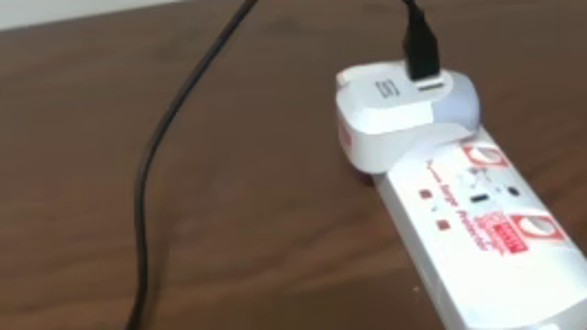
Looking at the point at (190, 29) and the point at (359, 216), the camera sits closer to the point at (359, 216).
As far as I can tell, the point at (315, 254) is 350 mm from the camera.
The camera sees the point at (139, 282) at a depth of 343 mm.
The z-distance from the camera to the point at (566, 16) is 518 mm.
The point at (396, 306) is at a depth of 320 mm.
The distance between the lens and the point at (198, 133) is 444 mm.
